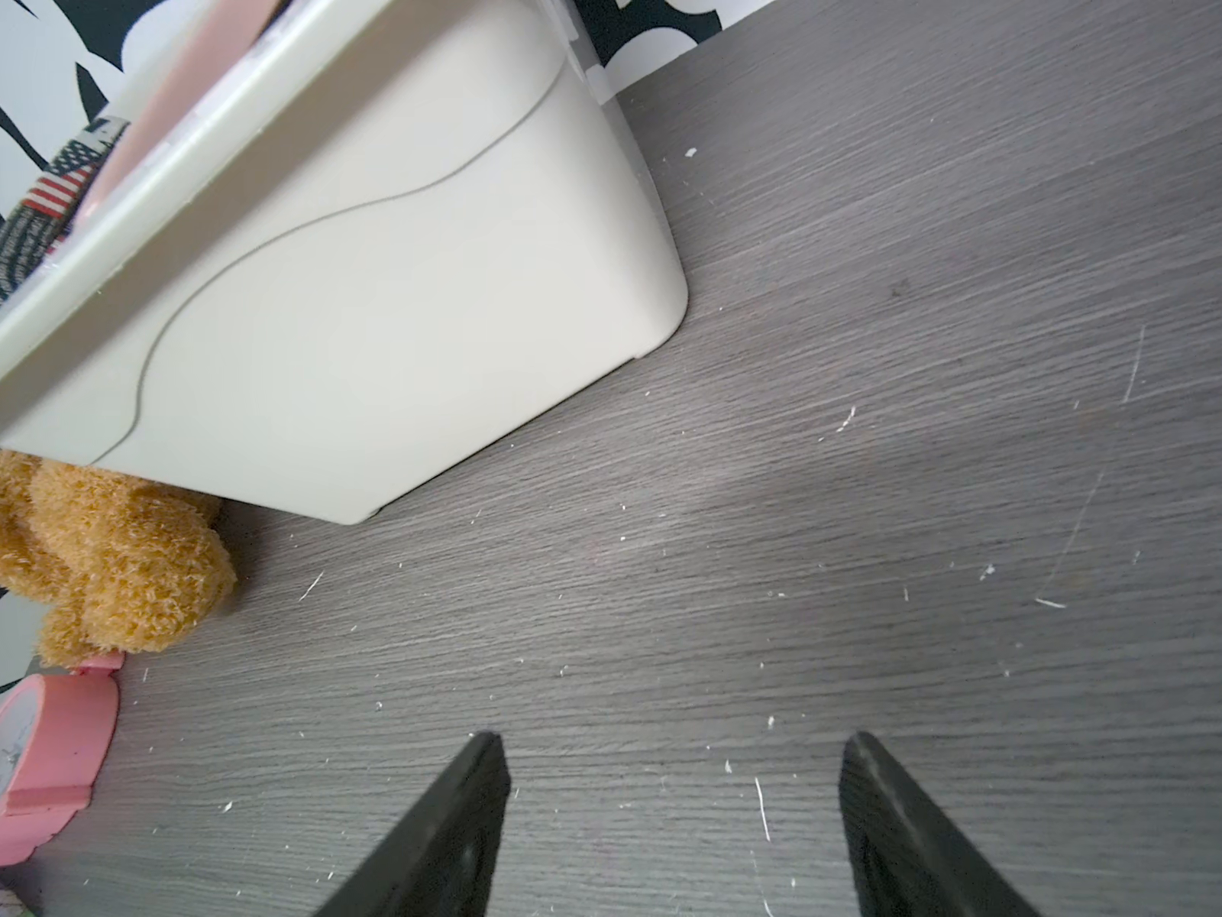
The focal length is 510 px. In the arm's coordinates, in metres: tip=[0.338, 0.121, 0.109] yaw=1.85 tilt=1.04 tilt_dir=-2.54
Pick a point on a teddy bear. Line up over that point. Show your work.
Teddy bear: at (98, 542)
Going straight down, the gripper lands at: (826, 759)
Offset right in the image ~ -0.433 m
Offset up in the image ~ 0.109 m
Image right, in the arm's axes = (cos(yaw), sin(yaw)) = (cos(1.85), sin(1.85)) = (-0.276, 0.961)
Image up, in the arm's axes = (-sin(yaw), cos(yaw)) = (-0.961, -0.276)
Move = offset right * image right + offset up * image up = -0.433 * (-0.276, 0.961) + 0.109 * (-0.961, -0.276) = (0.015, -0.446) m
New position = tip + move = (0.338, 0.121) + (0.015, -0.446) = (0.353, -0.325) m
Length of the move = sqrt(0.015**2 + (-0.446)**2) = 0.446 m
Already lined up (within 0.02 m)? 0.446 >= 0.02, so no
